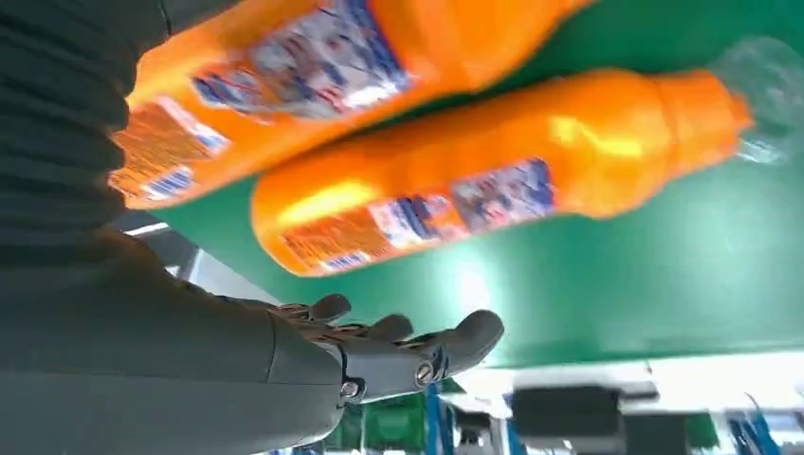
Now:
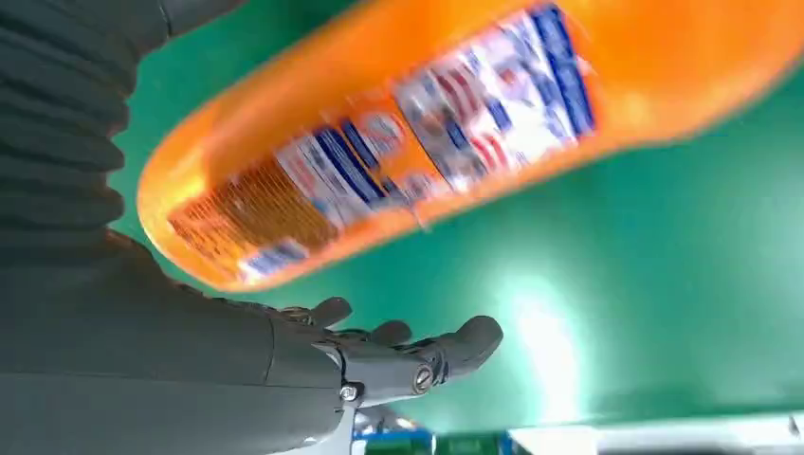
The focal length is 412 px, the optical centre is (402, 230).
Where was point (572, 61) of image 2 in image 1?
[547, 184]
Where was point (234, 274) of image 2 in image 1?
[315, 268]
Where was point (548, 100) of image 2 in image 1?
[532, 198]
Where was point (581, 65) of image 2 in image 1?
[551, 186]
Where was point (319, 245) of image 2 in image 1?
[379, 255]
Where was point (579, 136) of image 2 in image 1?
[545, 212]
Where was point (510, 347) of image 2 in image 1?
[467, 312]
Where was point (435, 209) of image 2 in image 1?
[456, 242]
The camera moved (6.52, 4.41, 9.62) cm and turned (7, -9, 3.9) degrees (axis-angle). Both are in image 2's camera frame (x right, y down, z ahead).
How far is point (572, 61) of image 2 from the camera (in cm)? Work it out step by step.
Same point in image 1: (547, 184)
Lens distortion: small
With the camera's turn undone = (547, 184) rotated by (-7, 9, -3.9) degrees = (621, 220)
Shift in y = 220 - 61 = 159 px
Pixels from centre = 220 - 230 = -10 px
Depth = (focal length × move down - pixels from centre × move ahead) / shift = (412 × 4.41 - (-10) × 9.62) / 159 = (1816.92 - (-96.2)) / 159 = 1913.12 / 159 = 12.0 cm
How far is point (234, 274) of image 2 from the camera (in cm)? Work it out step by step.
Same point in image 1: (315, 268)
Lens distortion: small
With the camera's turn undone = (315, 268) rotated by (-7, 9, -3.9) degrees = (384, 322)
Shift in x = 384 - 234 = 150 px
Pixels from centre = 384 - 402 = -18 px
Depth = (focal length × move right - pixels from centre × move ahead) / shift = (412 × 6.52 - (-18) × 9.62) / 150 = (2686.24 - (-173.16)) / 150 = 2859.4 / 150 = 19.1 cm
